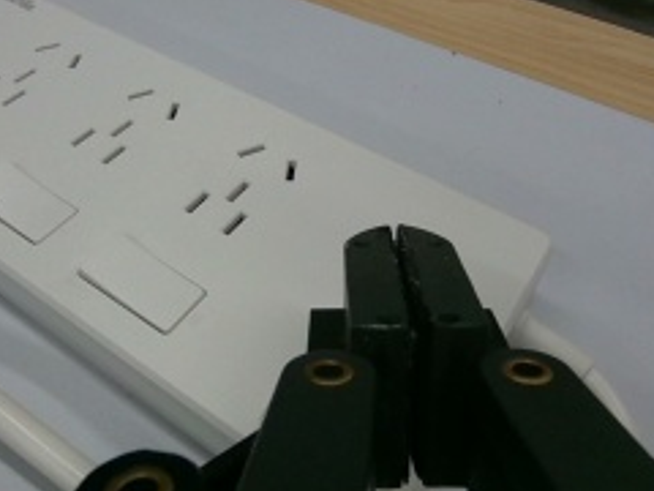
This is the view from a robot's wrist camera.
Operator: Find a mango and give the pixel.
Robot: No mango in view.
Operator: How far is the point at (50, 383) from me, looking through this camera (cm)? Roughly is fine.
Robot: 15
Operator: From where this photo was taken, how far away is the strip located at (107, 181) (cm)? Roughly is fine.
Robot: 16
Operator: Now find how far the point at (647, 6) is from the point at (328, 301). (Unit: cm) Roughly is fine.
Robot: 166
